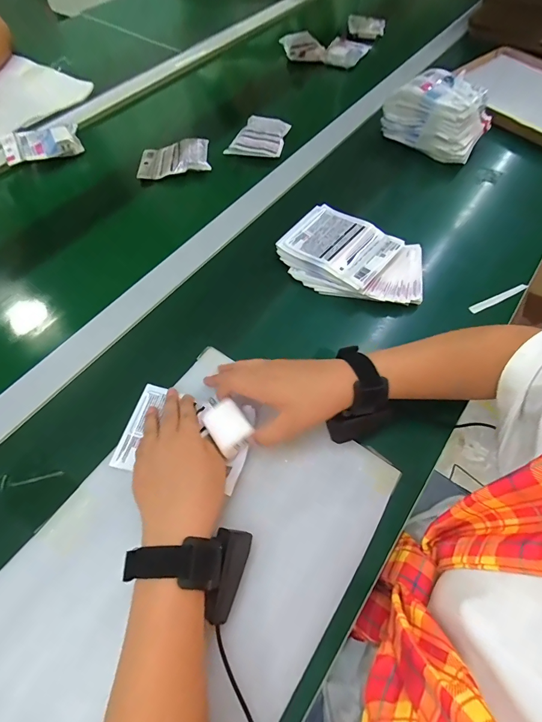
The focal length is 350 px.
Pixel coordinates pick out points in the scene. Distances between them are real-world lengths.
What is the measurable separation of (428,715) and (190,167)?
2.394ft

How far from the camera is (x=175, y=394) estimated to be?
0.401 metres

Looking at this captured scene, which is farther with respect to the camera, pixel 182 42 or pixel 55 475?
pixel 182 42

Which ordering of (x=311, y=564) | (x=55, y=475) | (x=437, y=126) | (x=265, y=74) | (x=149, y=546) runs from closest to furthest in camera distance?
(x=149, y=546) < (x=311, y=564) < (x=55, y=475) < (x=437, y=126) < (x=265, y=74)

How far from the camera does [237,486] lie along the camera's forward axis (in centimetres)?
35.3

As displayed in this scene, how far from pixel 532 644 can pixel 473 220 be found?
2.560 ft

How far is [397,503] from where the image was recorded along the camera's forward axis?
0.403m

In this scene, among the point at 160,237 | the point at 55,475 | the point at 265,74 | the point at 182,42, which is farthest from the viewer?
the point at 182,42

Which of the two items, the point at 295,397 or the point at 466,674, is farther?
the point at 295,397

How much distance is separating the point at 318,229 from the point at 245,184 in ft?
0.763

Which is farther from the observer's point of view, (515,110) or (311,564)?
(515,110)

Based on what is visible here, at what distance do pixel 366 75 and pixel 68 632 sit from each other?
4.171ft

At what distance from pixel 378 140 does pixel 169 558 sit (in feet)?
2.542

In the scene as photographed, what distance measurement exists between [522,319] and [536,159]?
0.546 meters

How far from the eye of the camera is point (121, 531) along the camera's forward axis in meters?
0.360

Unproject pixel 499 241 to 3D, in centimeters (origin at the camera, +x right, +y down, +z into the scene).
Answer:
(50.7, -26.4, 77.8)

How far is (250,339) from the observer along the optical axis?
0.661m

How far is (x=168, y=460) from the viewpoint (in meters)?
0.325

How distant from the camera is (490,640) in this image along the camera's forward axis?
0.698 feet

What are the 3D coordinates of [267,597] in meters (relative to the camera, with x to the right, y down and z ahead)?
(-0.003, 0.217, 0.321)

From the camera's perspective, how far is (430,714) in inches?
7.90

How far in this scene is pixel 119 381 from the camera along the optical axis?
0.666 meters

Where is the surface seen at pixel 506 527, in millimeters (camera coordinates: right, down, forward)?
(181, 128, 270)
